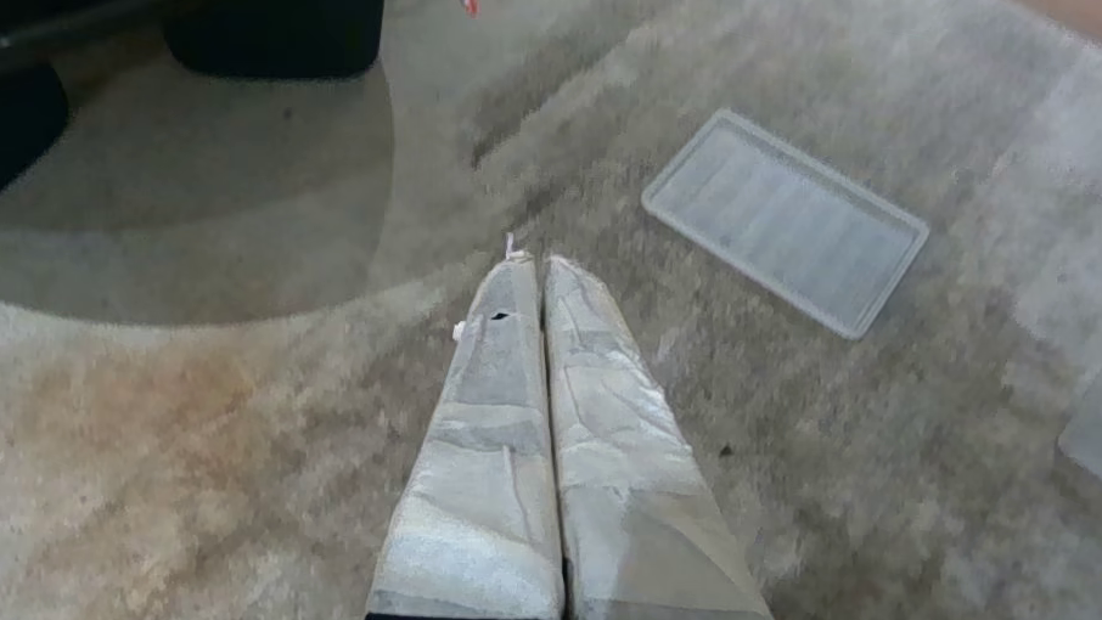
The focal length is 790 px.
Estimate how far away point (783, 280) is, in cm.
82.8
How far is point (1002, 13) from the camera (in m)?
1.038
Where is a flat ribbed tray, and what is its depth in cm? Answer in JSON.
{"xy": [783, 220], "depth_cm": 86.5}
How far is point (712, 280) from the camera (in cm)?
82.9
